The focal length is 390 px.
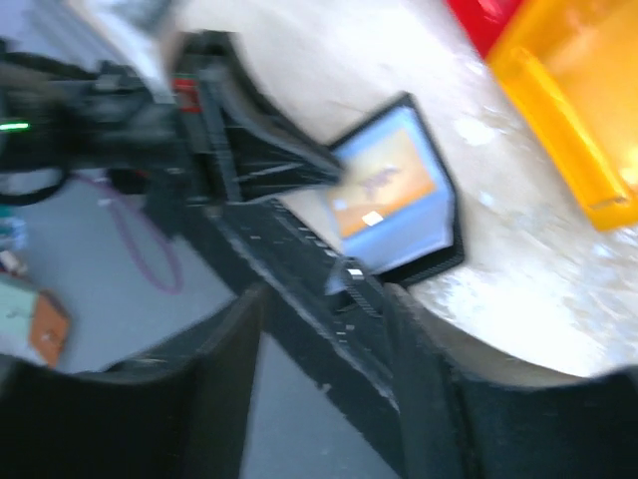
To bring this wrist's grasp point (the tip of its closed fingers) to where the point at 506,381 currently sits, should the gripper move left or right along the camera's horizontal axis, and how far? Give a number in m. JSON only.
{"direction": "right", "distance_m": 0.024}

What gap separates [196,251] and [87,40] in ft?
1.03

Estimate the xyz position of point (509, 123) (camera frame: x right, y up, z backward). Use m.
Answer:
(0.122, 0.081, -0.259)

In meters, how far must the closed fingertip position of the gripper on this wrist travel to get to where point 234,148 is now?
0.14

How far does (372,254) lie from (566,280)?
5.27 inches

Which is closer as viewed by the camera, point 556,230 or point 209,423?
point 209,423

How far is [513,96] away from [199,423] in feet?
0.77

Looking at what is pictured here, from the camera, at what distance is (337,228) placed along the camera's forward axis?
0.34 metres

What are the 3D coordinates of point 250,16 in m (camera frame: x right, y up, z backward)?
(-0.070, 0.210, -0.356)

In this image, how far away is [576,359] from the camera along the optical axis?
0.843ft

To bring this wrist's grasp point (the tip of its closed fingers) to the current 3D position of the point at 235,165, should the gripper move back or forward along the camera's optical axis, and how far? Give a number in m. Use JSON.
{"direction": "forward", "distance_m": 0.112}

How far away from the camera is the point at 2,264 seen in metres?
0.64

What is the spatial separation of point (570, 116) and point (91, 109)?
269 millimetres

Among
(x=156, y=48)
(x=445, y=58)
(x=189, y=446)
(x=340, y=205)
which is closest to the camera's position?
(x=189, y=446)

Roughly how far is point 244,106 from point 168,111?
0.04m

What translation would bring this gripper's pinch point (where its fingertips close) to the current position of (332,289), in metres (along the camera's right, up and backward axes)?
(0.006, -0.020, -0.191)

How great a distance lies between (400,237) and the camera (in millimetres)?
295

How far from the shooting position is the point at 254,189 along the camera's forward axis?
0.28 meters

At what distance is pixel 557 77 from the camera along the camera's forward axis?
23.8 centimetres

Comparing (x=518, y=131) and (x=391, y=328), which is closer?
(x=391, y=328)

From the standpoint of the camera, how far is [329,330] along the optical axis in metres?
0.35

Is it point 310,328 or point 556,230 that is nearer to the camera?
point 556,230

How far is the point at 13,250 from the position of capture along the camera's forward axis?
0.64 metres

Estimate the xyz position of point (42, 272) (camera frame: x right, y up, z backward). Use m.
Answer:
(-0.446, -0.043, -0.607)

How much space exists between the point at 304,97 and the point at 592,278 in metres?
0.26

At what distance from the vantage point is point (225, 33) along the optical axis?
0.23 m

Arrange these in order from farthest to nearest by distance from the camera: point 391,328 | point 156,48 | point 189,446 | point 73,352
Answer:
1. point 73,352
2. point 156,48
3. point 391,328
4. point 189,446
